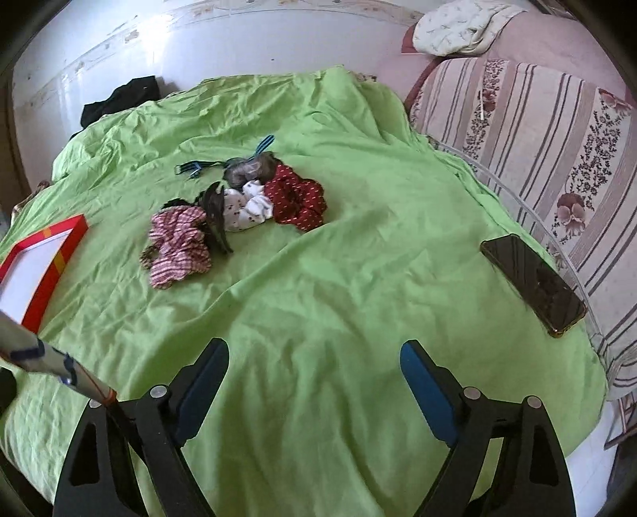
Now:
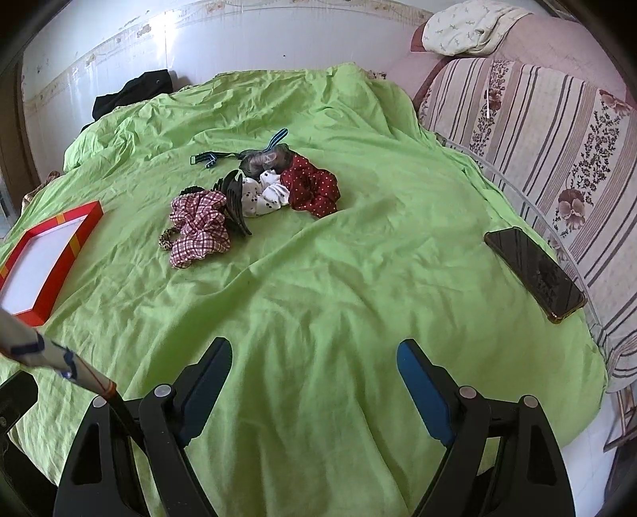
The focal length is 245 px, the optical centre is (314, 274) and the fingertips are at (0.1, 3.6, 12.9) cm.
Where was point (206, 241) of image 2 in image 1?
[184, 262]
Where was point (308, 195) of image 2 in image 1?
[292, 208]
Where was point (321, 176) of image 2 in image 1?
[306, 186]
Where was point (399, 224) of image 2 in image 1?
[390, 236]
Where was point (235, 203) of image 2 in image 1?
[217, 217]
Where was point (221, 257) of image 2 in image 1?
[202, 277]
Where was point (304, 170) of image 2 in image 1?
[288, 180]
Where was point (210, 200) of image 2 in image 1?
[189, 217]
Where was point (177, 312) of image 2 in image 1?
[155, 339]
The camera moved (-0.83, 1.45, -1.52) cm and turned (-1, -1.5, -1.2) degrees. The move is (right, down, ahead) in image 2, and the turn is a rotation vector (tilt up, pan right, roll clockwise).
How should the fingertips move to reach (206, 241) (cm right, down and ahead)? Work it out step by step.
Match in image 1: (184, 262)
Lens distortion: too large to triangulate
Depth by eye ≈ 21.7 cm
Right of the camera ≈ -10.4 cm
Down from the camera ≈ -3.1 cm
From the fingertips = (right, down, depth) − fingertips = (-10.4, -3.1, 21.7) − (0.1, 3.6, 12.9) = (-10.5, -6.7, 8.8) cm
If I closed now, would that point be between the fingertips? no
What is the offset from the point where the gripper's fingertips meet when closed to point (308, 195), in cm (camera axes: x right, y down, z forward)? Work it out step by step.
Match in image 1: (292, 208)
Lens distortion: small
With the camera's turn undone = (292, 208) rotated by (1, 1.5, 1.2) degrees = (300, 203)
Parallax in x = 300 − 308 = -8 px, too small to triangulate
Depth by eye ≈ 27.3 cm
Right of the camera ≈ -0.8 cm
Down from the camera ≈ -9.1 cm
From the fingertips = (right, down, depth) − fingertips = (-0.8, -9.1, 27.3) − (0.1, 3.6, 12.9) = (-0.9, -12.7, 14.4) cm
If I closed now, would that point be between the fingertips? no
